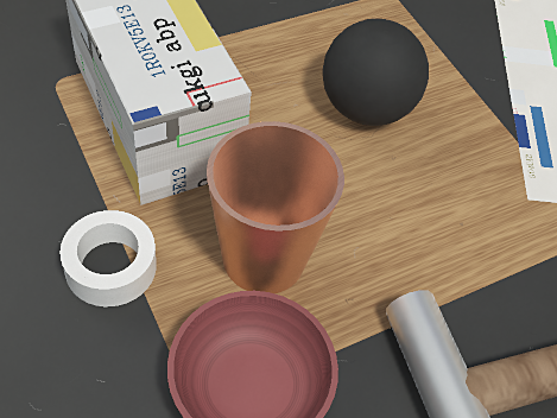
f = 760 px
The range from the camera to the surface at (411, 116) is 504 millimetres.
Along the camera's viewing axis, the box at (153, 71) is 407 millimetres out.
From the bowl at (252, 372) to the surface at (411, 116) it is 212 millimetres.
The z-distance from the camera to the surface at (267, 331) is 396 millimetres.
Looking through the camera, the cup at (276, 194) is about 420 millimetres away.
